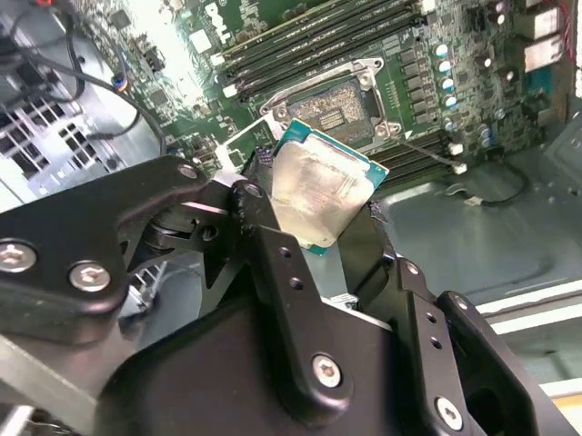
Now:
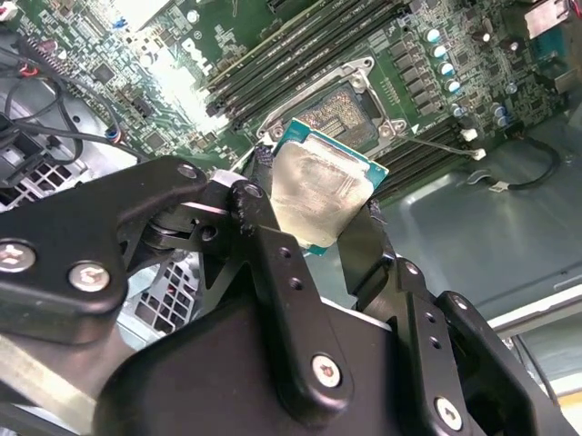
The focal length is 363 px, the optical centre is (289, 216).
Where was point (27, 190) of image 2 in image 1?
[20, 120]
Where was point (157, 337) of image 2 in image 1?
hidden
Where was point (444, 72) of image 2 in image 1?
[444, 86]
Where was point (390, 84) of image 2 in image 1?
[394, 87]
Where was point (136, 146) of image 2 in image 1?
[139, 99]
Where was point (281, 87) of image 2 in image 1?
[292, 70]
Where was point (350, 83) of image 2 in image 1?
[358, 79]
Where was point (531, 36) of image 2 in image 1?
[526, 70]
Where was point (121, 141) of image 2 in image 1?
[125, 90]
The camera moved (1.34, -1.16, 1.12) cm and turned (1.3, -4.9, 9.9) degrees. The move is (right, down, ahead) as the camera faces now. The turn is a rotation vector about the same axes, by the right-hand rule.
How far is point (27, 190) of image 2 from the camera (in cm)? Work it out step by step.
In image 1: (20, 120)
Lens distortion: small
With the camera's turn undone = (20, 120) rotated by (-1.3, 4.9, -9.9) degrees = (55, 176)
Disparity in x = 55 - 27 = 28 px
Pixels from centre = 55 - 289 = -234 px
Depth = (focal length × move right - pixels from centre × move ahead) / disparity = (363 × 1.34 - (-234) × 1.12) / 28 = (486.42 - (-262.08)) / 28 = 748.5 / 28 = 26.7 cm
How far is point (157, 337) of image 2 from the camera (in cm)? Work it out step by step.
In image 1: hidden, so can't triangulate
Depth ≈ 30.3 cm
